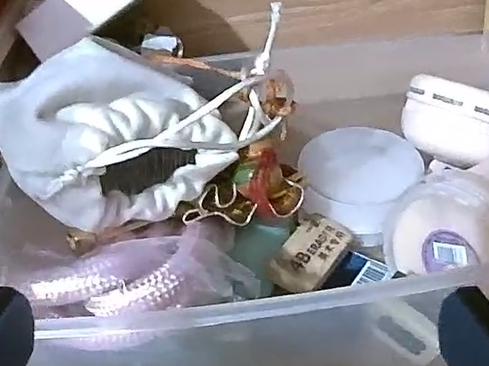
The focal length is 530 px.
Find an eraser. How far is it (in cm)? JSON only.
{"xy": [309, 249], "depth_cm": 22.8}
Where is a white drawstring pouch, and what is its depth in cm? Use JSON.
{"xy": [108, 142], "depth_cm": 17.5}
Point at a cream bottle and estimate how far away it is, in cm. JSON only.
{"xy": [476, 219], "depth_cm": 17.8}
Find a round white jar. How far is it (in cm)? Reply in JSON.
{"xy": [459, 121], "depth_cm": 23.1}
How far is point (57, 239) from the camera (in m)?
0.189
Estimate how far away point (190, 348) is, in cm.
15.6
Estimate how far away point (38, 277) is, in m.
0.168
